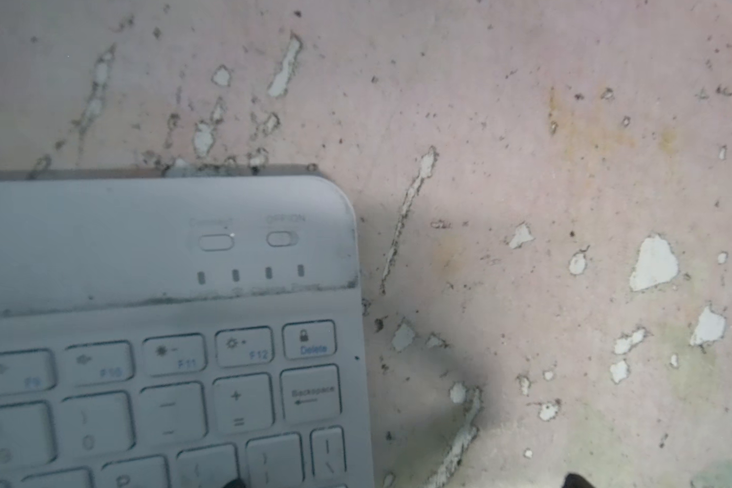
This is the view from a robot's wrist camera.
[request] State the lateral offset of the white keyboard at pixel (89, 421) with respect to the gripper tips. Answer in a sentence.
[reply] To line the gripper up with the white keyboard at pixel (89, 421), it needs to move 3 in to the left.
